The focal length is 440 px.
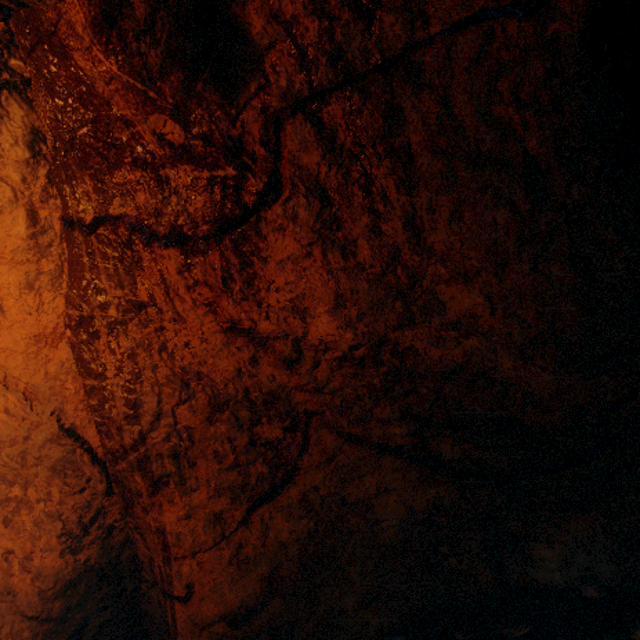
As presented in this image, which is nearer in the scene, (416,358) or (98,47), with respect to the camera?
(98,47)

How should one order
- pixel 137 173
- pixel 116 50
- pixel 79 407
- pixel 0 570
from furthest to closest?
pixel 0 570
pixel 79 407
pixel 137 173
pixel 116 50

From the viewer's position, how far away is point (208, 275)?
2773 millimetres

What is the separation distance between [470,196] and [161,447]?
254 centimetres

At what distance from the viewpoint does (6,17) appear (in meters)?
2.51

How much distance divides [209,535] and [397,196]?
8.48 ft

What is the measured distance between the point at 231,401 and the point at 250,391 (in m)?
0.15

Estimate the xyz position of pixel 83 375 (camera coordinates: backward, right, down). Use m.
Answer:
(-3.16, -1.59, 0.38)

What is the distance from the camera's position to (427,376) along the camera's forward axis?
278cm

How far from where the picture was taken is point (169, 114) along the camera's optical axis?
244 centimetres

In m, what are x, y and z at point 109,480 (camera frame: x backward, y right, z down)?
(-3.35, -1.51, 1.17)

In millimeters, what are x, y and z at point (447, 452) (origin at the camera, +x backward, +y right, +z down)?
(-3041, 905, 942)

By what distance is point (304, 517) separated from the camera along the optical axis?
125 inches

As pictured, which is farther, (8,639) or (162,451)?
(8,639)

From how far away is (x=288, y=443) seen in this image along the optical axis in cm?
310

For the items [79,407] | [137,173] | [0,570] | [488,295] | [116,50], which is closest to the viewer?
[116,50]

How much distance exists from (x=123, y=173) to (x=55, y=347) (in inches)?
52.2

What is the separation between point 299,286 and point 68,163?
1.58 m

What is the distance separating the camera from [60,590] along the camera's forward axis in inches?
132

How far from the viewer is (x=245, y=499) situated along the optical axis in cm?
315

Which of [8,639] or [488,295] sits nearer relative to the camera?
[488,295]

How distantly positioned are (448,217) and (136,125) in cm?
179

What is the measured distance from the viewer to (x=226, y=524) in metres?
3.14
